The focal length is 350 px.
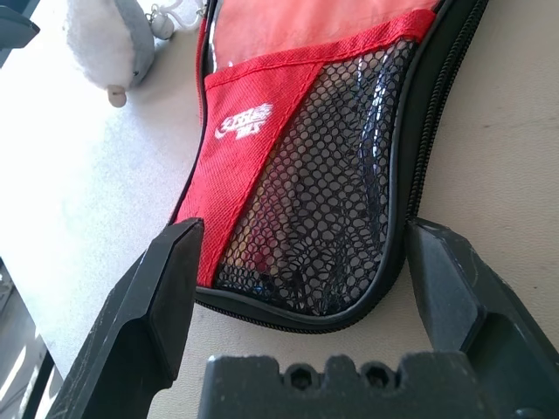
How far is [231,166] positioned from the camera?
0.166 meters

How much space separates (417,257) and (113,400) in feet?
0.294

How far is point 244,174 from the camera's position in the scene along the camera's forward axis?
0.156m

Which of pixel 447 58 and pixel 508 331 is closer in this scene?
pixel 508 331

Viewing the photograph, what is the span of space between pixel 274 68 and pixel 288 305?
118mm

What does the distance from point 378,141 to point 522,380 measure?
3.27 inches

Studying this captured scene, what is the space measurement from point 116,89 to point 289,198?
21.9 centimetres

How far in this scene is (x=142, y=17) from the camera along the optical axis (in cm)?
26.0

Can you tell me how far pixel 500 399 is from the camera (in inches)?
2.84

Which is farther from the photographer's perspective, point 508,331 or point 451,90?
point 451,90

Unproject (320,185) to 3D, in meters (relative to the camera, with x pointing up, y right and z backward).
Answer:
(0.010, 0.018, -0.136)

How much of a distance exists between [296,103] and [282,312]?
0.301 feet

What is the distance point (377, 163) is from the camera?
12.3 centimetres

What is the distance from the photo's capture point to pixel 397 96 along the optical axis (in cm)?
12.7

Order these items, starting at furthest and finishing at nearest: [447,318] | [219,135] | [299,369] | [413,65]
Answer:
1. [219,135]
2. [413,65]
3. [447,318]
4. [299,369]

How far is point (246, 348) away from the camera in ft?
0.509

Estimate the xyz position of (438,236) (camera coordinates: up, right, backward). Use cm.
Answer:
(-0.8, 4.7, -9.8)

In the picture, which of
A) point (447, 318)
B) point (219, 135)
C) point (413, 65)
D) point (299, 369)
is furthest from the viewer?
point (219, 135)

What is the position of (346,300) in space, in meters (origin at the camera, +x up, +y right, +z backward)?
(-0.032, 0.025, -0.119)

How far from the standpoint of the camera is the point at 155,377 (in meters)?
0.086

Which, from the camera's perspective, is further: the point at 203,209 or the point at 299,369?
the point at 203,209

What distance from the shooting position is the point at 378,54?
0.141 metres

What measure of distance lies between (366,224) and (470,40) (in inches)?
3.49
